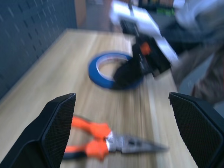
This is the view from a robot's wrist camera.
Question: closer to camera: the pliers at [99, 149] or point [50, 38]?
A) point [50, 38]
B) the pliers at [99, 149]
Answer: B

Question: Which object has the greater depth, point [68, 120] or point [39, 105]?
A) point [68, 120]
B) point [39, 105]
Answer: B

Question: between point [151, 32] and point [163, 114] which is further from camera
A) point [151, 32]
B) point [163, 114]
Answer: B

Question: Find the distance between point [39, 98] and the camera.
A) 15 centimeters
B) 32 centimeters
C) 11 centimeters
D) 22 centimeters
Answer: D

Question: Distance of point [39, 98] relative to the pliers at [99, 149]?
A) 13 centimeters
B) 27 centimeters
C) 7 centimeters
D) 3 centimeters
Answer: A

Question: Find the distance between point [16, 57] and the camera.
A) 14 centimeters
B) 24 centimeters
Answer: B

